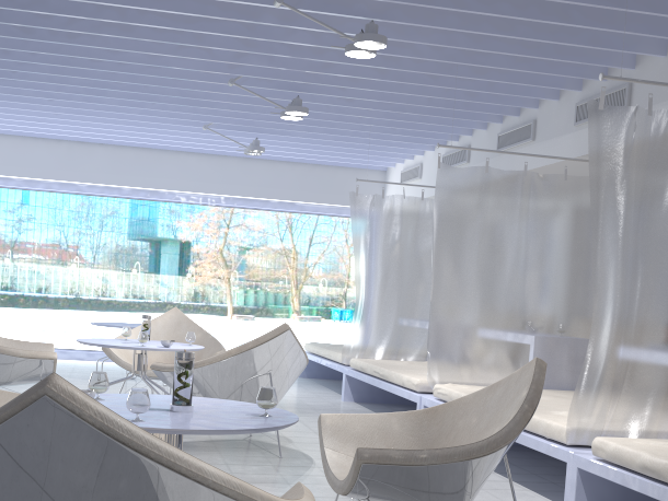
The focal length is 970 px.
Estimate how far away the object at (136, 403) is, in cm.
275.3
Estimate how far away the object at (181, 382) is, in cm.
303.7
